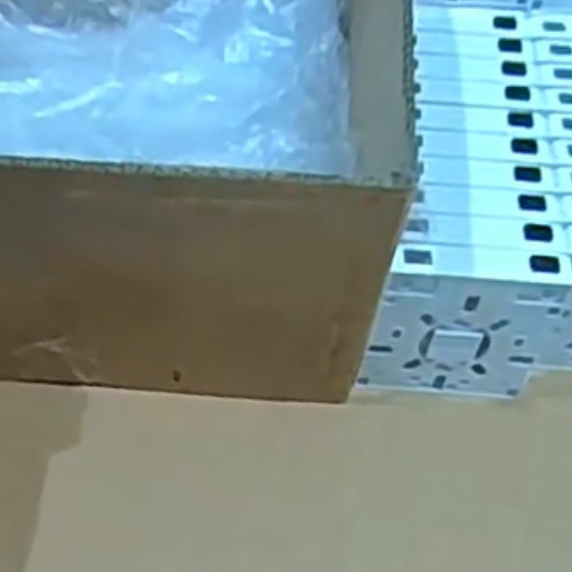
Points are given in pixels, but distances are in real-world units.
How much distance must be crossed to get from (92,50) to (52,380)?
10.04 inches

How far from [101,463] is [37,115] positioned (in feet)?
0.785

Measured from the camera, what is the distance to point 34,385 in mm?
504

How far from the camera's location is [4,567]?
0.435m

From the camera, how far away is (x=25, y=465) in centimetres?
47.5

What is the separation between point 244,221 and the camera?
0.433 m

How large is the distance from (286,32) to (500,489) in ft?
1.034

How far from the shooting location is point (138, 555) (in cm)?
45.8

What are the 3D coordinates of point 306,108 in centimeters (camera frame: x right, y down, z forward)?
(0.9, -9.9, 59.3)

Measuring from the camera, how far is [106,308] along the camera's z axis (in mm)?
472

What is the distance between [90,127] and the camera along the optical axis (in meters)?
0.605

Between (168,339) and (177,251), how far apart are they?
0.061 m

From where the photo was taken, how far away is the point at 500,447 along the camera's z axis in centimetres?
53.0

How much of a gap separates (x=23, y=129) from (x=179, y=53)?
0.119 meters

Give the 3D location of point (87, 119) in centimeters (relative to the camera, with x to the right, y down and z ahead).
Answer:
(-12.2, -10.1, 61.2)

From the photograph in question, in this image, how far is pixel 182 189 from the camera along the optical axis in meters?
0.417

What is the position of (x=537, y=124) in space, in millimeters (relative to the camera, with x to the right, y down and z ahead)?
(128, -81, 565)

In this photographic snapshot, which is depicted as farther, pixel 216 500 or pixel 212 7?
pixel 212 7

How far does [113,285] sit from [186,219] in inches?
2.15
